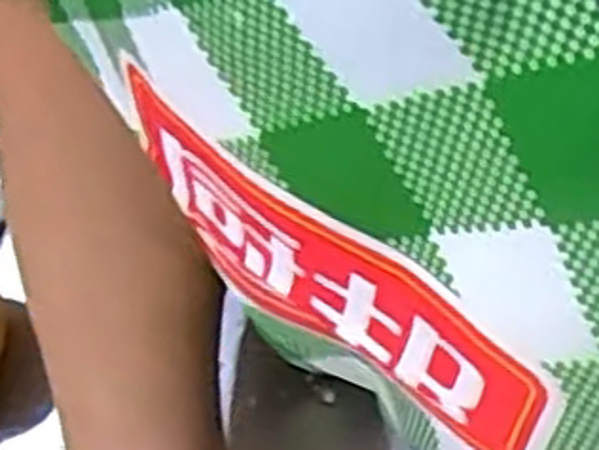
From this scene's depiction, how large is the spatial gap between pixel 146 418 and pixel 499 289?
7.91 inches

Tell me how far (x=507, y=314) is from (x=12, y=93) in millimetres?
241

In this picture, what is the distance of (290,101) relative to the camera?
24.1 centimetres

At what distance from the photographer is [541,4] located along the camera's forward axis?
0.607 feet

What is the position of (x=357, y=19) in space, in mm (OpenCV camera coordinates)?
(10, -35, 211)

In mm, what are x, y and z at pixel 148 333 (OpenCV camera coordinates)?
(-48, 35, 401)

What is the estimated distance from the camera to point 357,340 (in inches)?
11.09

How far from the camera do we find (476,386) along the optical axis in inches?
10.11

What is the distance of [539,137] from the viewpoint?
0.675 feet

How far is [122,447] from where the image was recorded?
0.414 metres

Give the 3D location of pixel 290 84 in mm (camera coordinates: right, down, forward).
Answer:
(-1, -27, 237)

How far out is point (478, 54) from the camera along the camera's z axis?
20.1 cm

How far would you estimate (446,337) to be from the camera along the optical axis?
0.839ft

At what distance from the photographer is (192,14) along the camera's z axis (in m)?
0.242
